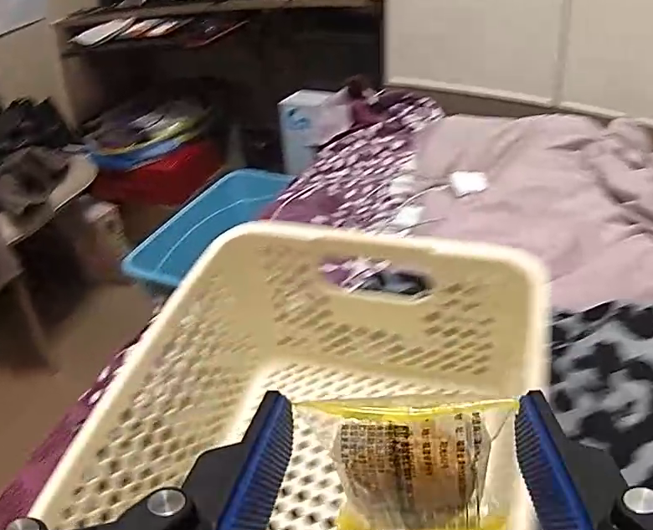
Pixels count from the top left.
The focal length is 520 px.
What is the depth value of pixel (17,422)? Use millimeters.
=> Looks like 1182 mm.
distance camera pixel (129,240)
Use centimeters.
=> Close to 174.6 cm.
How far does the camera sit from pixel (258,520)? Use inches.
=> I'd say 3.3 in.
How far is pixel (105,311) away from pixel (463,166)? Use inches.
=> About 45.5 in, straight-line.
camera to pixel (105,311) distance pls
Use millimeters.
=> 1518 mm from the camera.
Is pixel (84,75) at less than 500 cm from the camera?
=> yes
